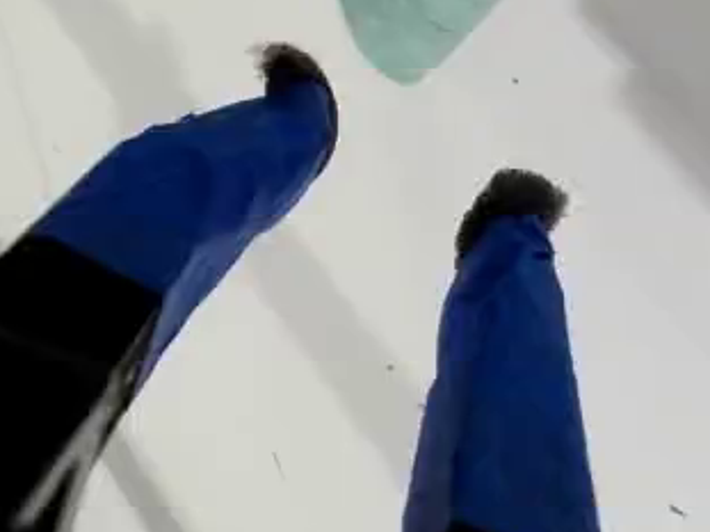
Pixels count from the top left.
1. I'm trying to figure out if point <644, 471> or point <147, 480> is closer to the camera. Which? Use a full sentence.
Point <644, 471> and point <147, 480> differ in depth, and the closer of them is point <644, 471>.
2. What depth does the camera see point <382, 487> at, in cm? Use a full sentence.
In camera coordinates, point <382, 487> has a depth of 30.8cm.
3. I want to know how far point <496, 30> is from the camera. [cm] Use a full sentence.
The depth at point <496, 30> is 22.1cm.
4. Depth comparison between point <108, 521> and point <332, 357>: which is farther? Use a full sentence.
Comparing point <332, 357> and point <108, 521>, the more distant object is point <108, 521>.
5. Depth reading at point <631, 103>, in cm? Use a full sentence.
From where the picture was taken, point <631, 103> is about 20.7cm away.
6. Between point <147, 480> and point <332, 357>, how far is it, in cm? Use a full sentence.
A string stretched from point <332, 357> to point <147, 480> would measure 13.3cm.
